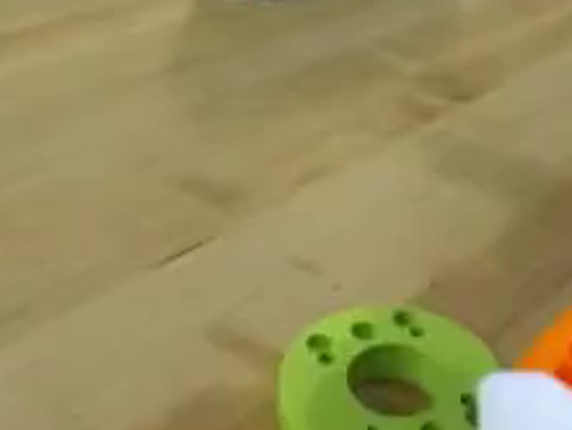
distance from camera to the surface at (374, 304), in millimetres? ~403 millimetres
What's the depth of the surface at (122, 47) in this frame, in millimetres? ~559 millimetres
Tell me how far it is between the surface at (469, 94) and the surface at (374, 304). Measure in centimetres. ~19.5 centimetres
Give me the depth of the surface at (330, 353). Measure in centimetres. ~35.5 centimetres
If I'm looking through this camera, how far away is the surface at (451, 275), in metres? ~0.420 metres
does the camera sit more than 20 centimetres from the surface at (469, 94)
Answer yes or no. yes
